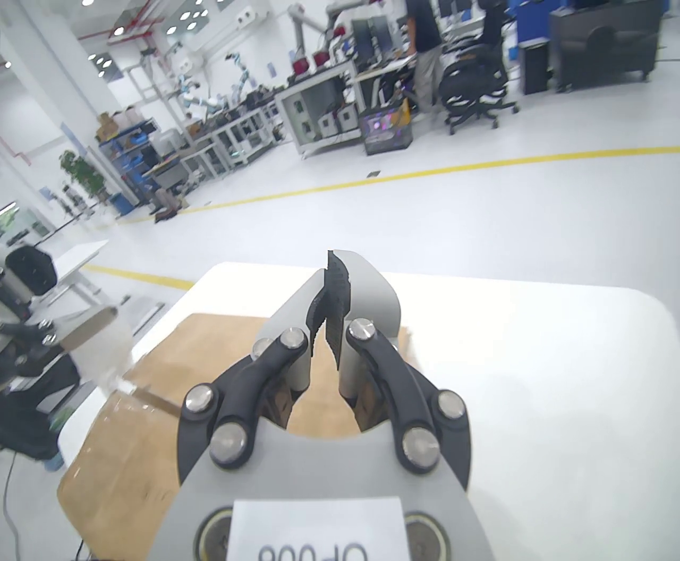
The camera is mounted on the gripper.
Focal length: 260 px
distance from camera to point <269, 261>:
194.4cm
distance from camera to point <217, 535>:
4.5cm
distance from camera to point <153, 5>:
432.8cm
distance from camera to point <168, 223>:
379.7cm
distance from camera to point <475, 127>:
237.0cm
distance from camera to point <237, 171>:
469.1cm
